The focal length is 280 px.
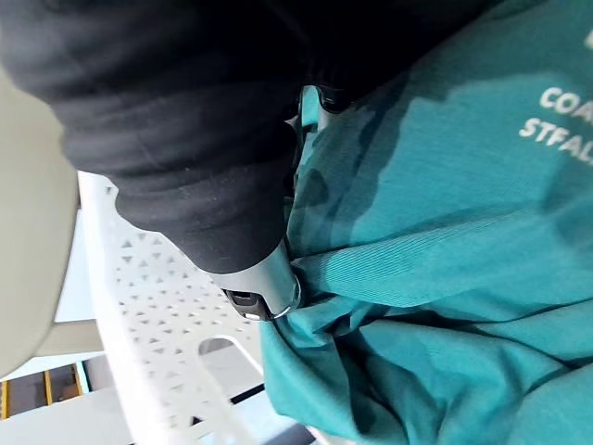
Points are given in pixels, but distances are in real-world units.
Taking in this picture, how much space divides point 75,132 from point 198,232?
29 mm

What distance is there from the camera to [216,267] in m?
0.072

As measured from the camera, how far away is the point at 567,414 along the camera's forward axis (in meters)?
0.071

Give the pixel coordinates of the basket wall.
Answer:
[157,305]

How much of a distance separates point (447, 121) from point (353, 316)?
70 mm

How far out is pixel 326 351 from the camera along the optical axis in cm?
10.2

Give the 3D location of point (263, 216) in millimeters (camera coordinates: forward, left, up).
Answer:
(67, 6, 4)

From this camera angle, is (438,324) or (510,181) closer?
(510,181)

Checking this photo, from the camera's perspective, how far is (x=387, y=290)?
0.294 ft

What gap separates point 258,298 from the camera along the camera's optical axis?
0.085 meters

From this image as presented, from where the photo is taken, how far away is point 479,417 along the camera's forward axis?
0.310 feet

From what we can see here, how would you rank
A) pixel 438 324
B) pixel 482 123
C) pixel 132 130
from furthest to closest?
1. pixel 438 324
2. pixel 482 123
3. pixel 132 130

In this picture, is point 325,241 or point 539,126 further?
point 325,241

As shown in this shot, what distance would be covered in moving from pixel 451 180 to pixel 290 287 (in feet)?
0.185

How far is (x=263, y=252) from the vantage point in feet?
0.242

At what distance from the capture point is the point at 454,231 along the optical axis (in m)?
0.078

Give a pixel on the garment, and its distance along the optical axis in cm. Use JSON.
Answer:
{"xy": [444, 232], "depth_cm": 7.9}

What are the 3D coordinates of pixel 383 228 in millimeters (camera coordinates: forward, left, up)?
(87, -29, 1)

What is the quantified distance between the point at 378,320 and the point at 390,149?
66 mm
